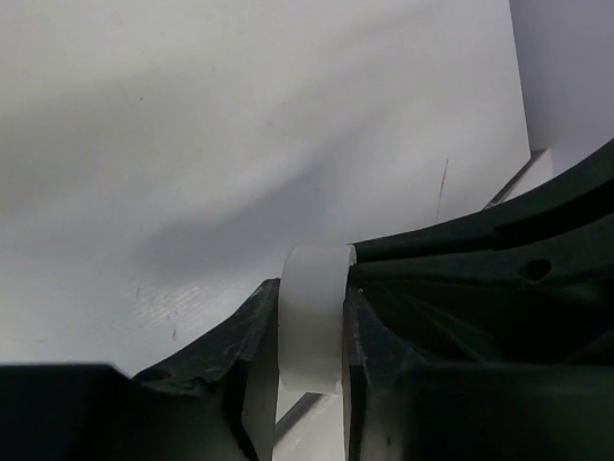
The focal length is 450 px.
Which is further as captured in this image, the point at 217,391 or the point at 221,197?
the point at 221,197

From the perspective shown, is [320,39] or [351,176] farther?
[351,176]

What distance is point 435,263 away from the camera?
0.471ft

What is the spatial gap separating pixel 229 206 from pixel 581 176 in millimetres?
206

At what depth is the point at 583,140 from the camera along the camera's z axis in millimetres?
607

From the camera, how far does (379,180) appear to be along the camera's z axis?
0.393 metres

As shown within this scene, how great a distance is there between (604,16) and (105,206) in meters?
0.595

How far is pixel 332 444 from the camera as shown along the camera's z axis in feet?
1.189

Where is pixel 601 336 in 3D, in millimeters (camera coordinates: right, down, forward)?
(78, 28, 113)

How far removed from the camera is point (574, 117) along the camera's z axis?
59.9 centimetres

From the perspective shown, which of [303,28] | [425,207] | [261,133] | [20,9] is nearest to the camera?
[20,9]

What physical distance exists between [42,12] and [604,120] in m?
0.633

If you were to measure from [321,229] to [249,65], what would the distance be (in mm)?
128

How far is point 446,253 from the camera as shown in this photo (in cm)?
15.4

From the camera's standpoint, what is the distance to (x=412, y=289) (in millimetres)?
141

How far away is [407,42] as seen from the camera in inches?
16.17

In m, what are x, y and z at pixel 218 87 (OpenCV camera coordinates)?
(-0.054, -0.088, 0.283)

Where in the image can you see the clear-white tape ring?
(311, 327)
